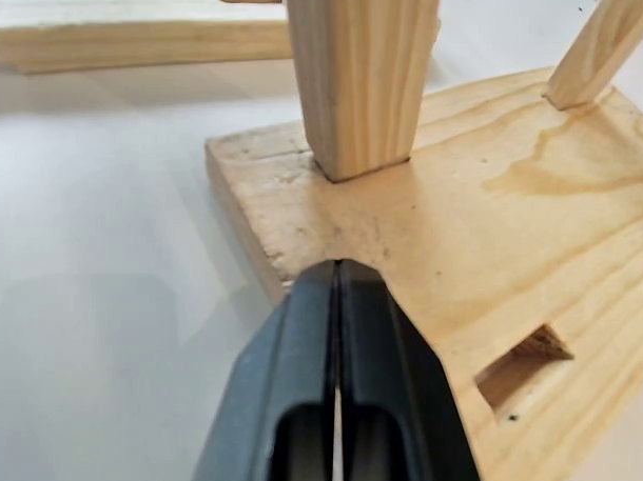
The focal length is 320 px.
<question>Does the seated leg at column 363, row 76 or the spot at column 627, row 144 sit farther from the camera?</question>
<answer>the spot at column 627, row 144</answer>
<question>Between the spot at column 100, row 352 and the spot at column 205, row 275, which is nearer the lens?</question>
<answer>the spot at column 100, row 352</answer>
<question>How far from the camera would you say the spot at column 638, row 338 is? Round it. Write numbers in words.</question>
<answer>four inches</answer>
<question>How far off is the spot at column 124, row 404 from the spot at column 205, row 275? Round it. Write numbers in words.</question>
<answer>two inches</answer>
<question>How far from the camera would you say the spot at column 124, row 404 is? Round it. Write numbers in words.</question>
<answer>four inches</answer>
